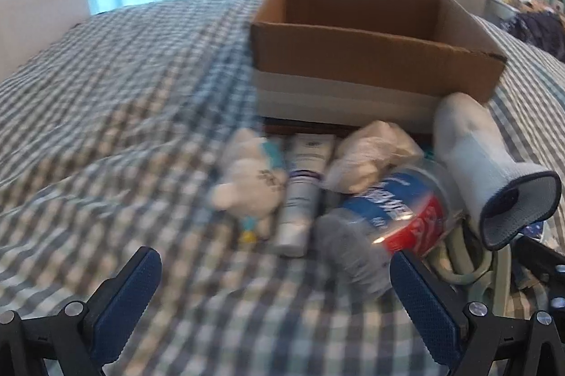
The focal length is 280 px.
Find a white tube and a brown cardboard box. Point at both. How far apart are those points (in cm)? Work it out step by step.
White tube: pixel (309, 158), depth ≈ 22.4 cm
Brown cardboard box: pixel (347, 50), depth ≈ 18.0 cm
Gap across the image ≈ 7.9 cm
Depth gap = 22.4 - 18.0 = 4.4 cm
Distance = √(gap across the image² + depth gap²) = √(7.9² + 4.4²) = 9.0 cm
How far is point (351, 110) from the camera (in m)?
0.223
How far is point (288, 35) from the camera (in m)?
0.179
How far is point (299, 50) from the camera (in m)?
0.187
